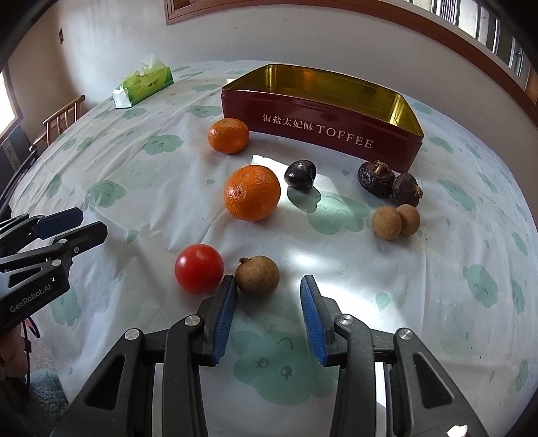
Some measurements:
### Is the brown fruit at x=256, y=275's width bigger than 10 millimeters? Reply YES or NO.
YES

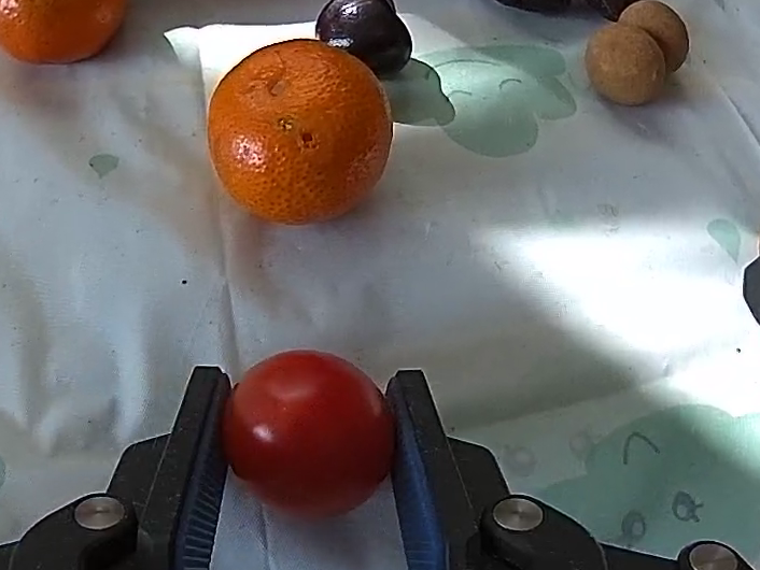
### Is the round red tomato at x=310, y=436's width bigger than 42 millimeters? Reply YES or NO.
NO

